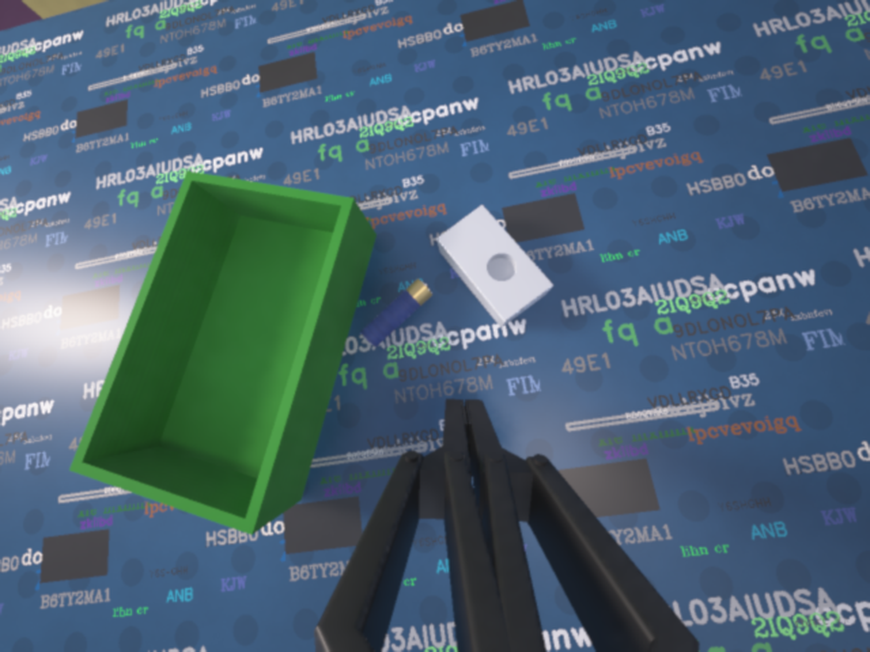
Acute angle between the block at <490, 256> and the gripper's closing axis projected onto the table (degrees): 52
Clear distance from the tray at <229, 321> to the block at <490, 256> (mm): 47
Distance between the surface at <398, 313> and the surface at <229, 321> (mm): 123
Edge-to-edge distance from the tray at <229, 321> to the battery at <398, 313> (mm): 11
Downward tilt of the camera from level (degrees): 78
